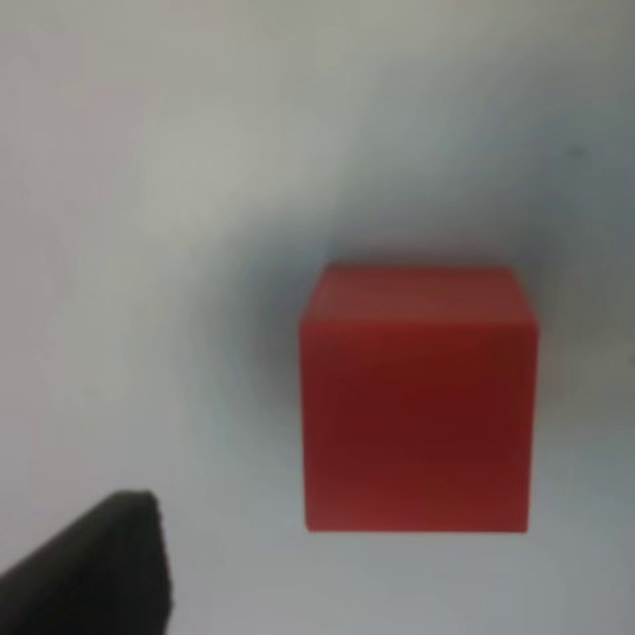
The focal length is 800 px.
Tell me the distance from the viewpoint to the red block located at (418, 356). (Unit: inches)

5.2 inches

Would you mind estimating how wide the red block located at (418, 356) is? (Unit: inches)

1.5 inches

